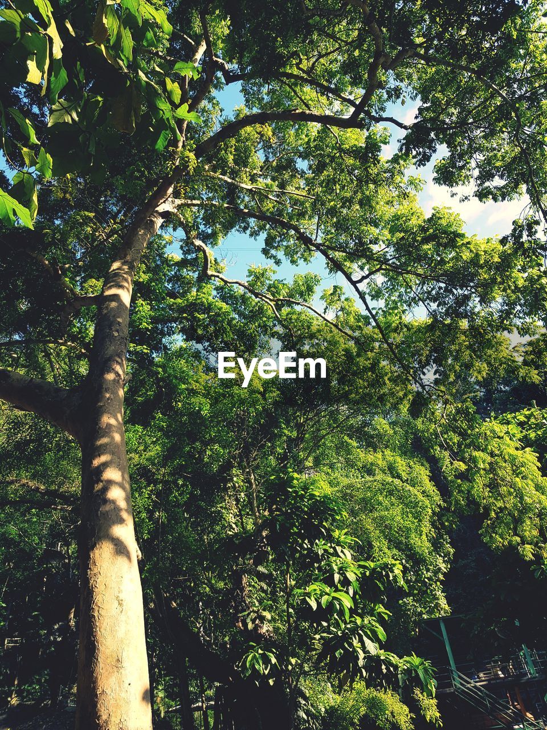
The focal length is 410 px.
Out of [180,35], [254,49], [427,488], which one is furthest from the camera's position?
[427,488]

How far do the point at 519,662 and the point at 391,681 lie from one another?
14406 millimetres

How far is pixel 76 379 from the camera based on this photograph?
904 centimetres

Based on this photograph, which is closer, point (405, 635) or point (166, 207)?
point (166, 207)

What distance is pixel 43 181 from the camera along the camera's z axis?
7.40 metres

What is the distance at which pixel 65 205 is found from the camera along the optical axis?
792cm

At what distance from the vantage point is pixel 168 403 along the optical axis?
27.5ft

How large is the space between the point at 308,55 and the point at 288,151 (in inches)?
142

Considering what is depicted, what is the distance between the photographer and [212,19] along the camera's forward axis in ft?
20.5

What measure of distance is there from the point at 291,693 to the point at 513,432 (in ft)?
19.7

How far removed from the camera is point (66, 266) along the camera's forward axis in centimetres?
809

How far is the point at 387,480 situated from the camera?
434 inches

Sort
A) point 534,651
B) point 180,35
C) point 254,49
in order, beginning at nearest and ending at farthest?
1. point 254,49
2. point 180,35
3. point 534,651

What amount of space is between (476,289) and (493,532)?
352 centimetres

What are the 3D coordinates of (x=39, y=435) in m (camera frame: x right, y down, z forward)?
(-5.34, 1.61, 9.47)

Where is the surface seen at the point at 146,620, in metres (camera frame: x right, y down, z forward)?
(-2.97, 5.96, 9.69)

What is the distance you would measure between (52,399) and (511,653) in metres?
13.4

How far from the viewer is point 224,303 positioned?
34.4 feet

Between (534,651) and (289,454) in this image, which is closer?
(289,454)

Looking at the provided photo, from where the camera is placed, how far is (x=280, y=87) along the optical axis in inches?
293

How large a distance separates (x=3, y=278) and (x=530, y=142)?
8263mm

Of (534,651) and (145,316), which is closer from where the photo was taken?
(145,316)

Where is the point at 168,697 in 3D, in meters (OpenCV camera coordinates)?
(-3.86, 12.21, 15.23)
